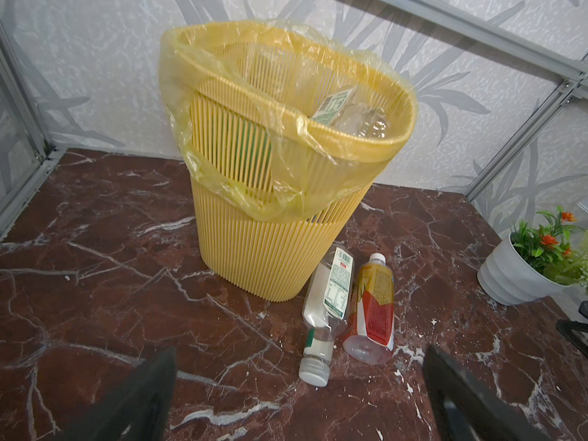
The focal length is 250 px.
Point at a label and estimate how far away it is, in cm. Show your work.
Position in the image: (343, 262)
Edge pixels: (332, 315), (347, 253)
Size in pixels = √((347 - 332)² + (315 - 253)²) = 64 px
Physical size ≈ 10.8 cm
Distance from the camera = focal length · physical size / size in pixels = 250 · 10.8 / 64 = 42.2 cm
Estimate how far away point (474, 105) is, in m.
0.655
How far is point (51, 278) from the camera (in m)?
0.343
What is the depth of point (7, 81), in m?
0.420
